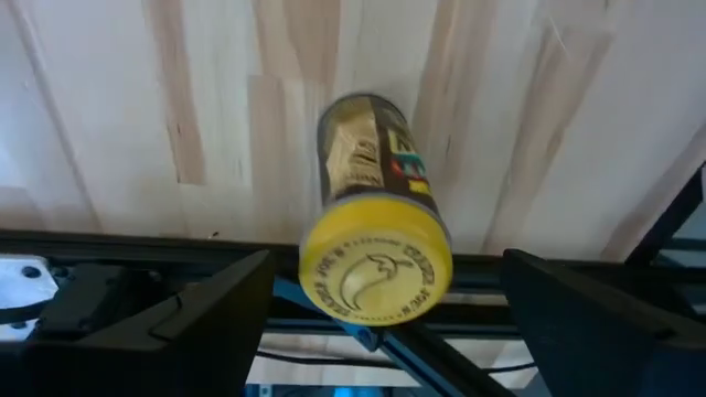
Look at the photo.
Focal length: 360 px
**Question:** In this picture, how far from the camera is the yellow-lidded jar near (374, 238)?
**Answer:** 10.4 centimetres

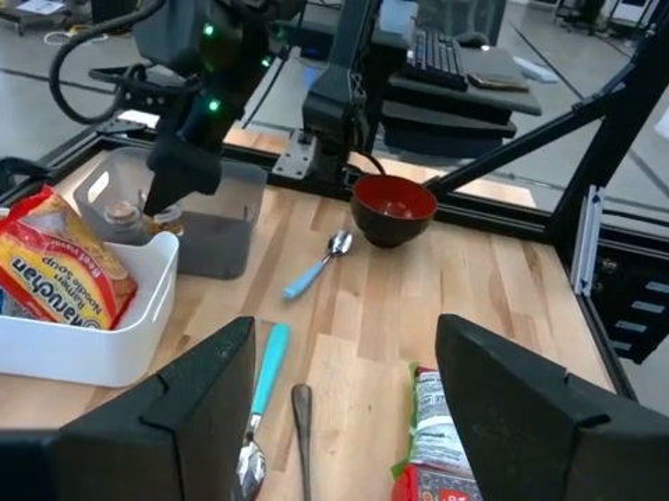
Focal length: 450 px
**Question:** In this picture, how far from the camera is the point at (213, 443)?
**Answer:** 7.2 centimetres

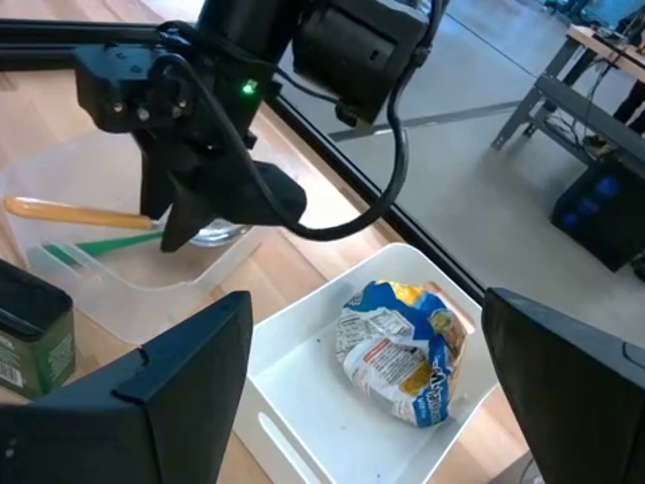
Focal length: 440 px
**Question:** In this picture, how far from the camera is the white tub near (312, 412)?
**Answer:** 33.3 centimetres

